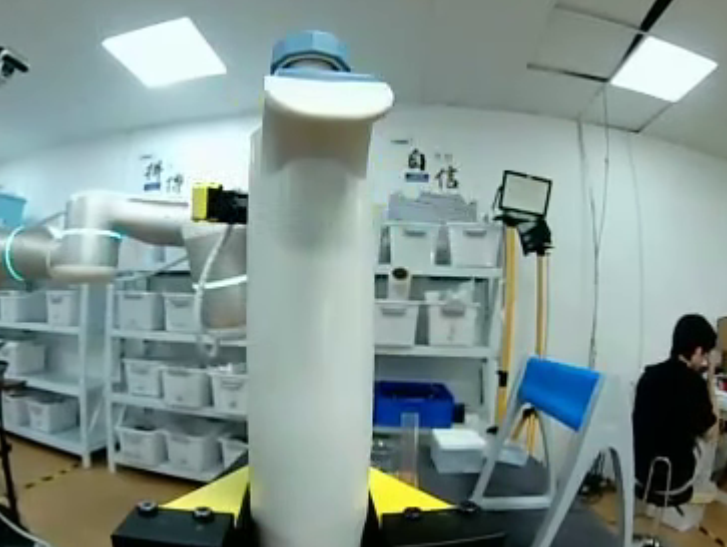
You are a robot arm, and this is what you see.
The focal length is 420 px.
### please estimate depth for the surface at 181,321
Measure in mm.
That's 2316 mm.

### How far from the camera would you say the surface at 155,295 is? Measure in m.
The surface at 155,295 sits about 2.345 m away.

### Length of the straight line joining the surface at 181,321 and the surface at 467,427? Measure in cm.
Straight line: 174.2 cm.

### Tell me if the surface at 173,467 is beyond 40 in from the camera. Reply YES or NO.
YES

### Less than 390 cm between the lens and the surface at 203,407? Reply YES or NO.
YES

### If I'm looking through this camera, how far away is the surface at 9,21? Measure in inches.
It's roughly 54.5 in from the lens.

